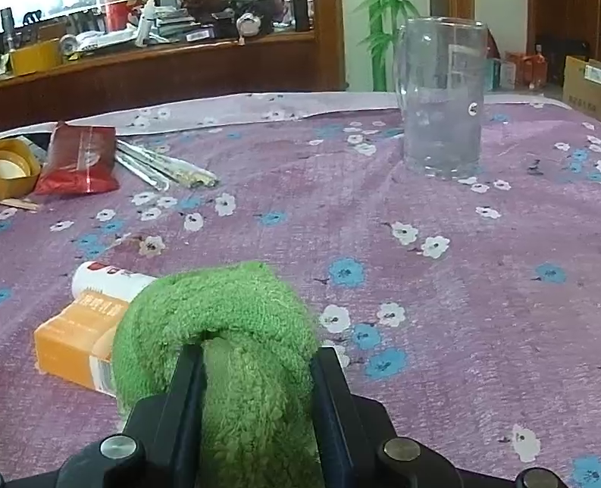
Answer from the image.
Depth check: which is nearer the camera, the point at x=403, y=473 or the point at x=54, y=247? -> point at x=403, y=473
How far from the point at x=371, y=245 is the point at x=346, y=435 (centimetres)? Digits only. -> 26.2
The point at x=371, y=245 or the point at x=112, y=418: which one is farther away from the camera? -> point at x=371, y=245
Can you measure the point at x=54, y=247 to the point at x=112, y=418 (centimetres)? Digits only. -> 19.9
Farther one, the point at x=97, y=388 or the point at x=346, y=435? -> point at x=97, y=388
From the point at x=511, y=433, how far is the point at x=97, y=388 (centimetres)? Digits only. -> 21.0
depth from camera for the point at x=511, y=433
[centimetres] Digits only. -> 19.3
